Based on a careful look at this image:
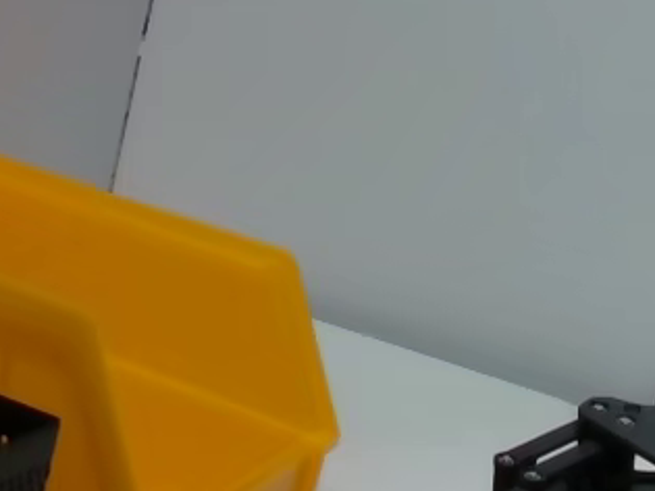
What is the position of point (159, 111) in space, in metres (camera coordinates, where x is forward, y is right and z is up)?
(0.901, -0.120, 0.096)

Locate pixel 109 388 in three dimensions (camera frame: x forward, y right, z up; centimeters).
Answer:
(34.9, -5.9, -3.9)

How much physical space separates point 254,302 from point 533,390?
0.386 metres

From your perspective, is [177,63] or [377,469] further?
[177,63]

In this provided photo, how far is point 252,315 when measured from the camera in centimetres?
47.8

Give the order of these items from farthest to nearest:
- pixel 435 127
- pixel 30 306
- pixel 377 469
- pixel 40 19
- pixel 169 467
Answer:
pixel 435 127
pixel 40 19
pixel 377 469
pixel 169 467
pixel 30 306

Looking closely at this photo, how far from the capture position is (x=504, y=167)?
84.8 cm

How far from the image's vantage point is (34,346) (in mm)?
359

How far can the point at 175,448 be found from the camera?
48.8 centimetres

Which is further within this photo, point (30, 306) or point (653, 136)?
point (653, 136)

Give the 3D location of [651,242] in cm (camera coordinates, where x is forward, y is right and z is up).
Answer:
(83.4, 21.4, 0.2)

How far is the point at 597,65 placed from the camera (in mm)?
823

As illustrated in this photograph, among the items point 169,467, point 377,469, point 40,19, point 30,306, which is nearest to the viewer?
point 30,306

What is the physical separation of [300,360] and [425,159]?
40.7 cm

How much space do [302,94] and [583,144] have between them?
195mm

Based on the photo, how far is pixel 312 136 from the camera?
0.877 m

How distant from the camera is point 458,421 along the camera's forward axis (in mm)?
725

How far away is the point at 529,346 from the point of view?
864 millimetres

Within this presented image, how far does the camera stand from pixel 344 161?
0.874 meters

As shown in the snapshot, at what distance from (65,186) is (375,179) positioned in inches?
15.40

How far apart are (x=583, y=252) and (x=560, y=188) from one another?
0.150 feet

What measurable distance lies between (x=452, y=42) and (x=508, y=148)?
0.265ft

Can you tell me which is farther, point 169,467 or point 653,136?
point 653,136
